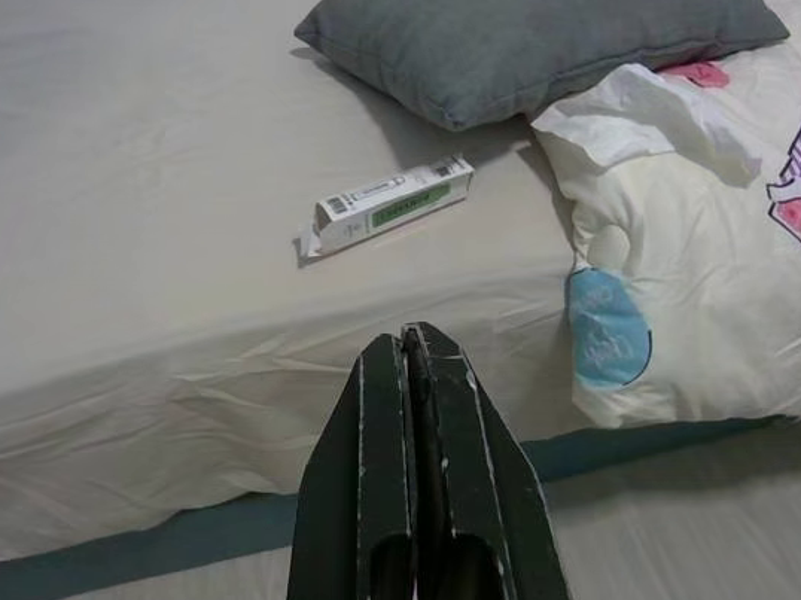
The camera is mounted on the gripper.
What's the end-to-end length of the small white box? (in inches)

6.1 inches

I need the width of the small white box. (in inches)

1.4 inches

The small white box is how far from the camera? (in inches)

19.0 inches

